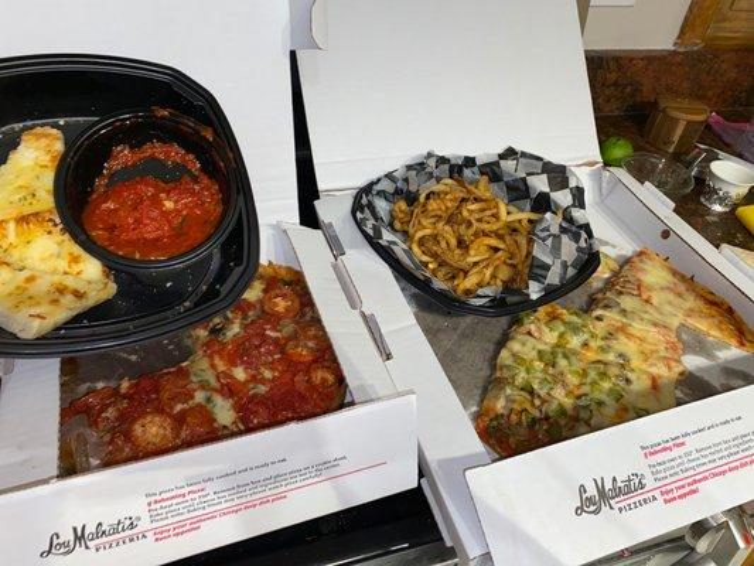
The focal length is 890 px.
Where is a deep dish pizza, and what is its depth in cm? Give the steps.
Location: (225, 378)
Opposite edges: (98, 440), (324, 330)
Size in pixels = √((324 - 98)² + (440 - 330)²) = 251 px
Real size ≈ 17.8 cm
Distance from the camera = focal length × real size / size in pixels = 890 × 17.8 / 251 = 63.1 cm
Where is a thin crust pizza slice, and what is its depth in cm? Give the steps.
Location: (569, 382)
Opposite edges: (483, 402), (678, 360)
Size in pixels = √((678 - 483)² + (402 - 360)²) = 199 px
Real size ≈ 15.2 cm
Distance from the camera = focal length × real size / size in pixels = 890 × 15.2 / 199 = 68.0 cm
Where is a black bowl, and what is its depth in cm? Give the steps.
Location: (136, 136)
Opposite edges: (55, 181), (229, 176)
Size in pixels = √((229 - 55)² + (181 - 176)²) = 174 px
Real size ≈ 12.4 cm
Distance from the camera = focal length × real size / size in pixels = 890 × 12.4 / 174 = 63.4 cm
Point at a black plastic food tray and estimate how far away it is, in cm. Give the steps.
Location: (459, 302)
Opposite edges: (360, 231), (577, 287)
Size in pixels = √((577 - 360)² + (287 - 231)²) = 224 px
Real size ≈ 17.5 cm
Distance from the camera = focal length × real size / size in pixels = 890 × 17.5 / 224 = 69.5 cm
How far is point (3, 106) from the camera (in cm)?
62.8
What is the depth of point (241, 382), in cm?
63.2
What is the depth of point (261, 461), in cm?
53.5
